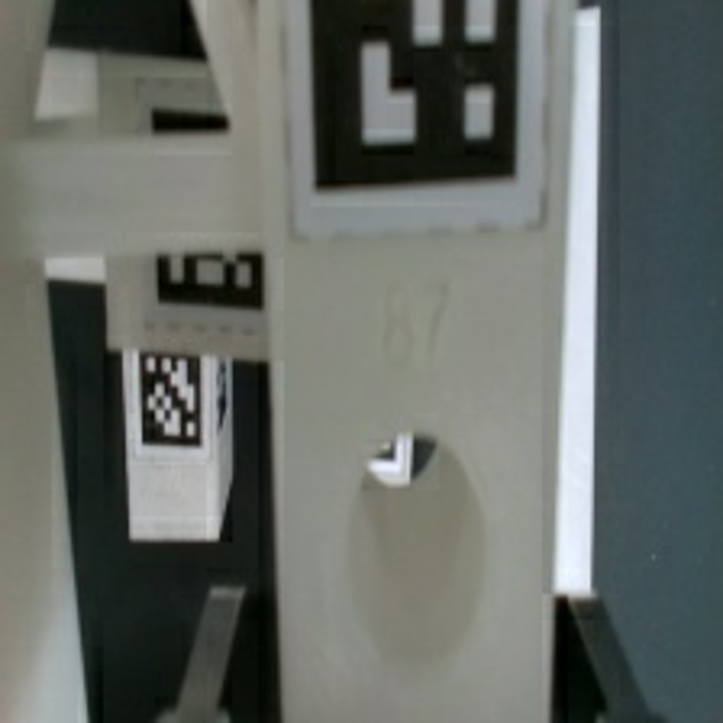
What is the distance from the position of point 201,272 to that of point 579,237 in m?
0.123

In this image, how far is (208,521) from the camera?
179 millimetres

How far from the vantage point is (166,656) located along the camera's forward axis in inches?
8.72

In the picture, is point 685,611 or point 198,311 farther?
point 685,611

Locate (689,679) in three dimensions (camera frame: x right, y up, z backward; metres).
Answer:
(0.145, -0.082, -0.229)

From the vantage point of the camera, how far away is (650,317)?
202mm

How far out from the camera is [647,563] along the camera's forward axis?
0.720ft

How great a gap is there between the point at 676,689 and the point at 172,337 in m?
0.237

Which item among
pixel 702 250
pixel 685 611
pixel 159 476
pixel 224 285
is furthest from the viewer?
pixel 685 611

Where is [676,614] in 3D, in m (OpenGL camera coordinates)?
(0.135, -0.064, -0.224)

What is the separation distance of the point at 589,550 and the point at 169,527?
0.149 m

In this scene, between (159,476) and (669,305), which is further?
(669,305)

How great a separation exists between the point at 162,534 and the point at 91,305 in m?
0.061

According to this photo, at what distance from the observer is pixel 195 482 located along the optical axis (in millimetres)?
176

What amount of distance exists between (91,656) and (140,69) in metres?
0.185

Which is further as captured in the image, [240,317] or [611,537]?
[611,537]

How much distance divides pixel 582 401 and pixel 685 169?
70mm

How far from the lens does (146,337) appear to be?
0.314 ft

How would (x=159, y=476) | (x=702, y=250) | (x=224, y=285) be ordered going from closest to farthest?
(x=224, y=285)
(x=159, y=476)
(x=702, y=250)

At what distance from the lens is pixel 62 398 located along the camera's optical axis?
0.666ft

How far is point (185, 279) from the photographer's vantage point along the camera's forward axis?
94mm

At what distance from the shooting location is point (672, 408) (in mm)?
209

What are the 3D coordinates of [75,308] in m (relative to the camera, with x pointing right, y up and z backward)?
(-0.112, 0.010, -0.198)
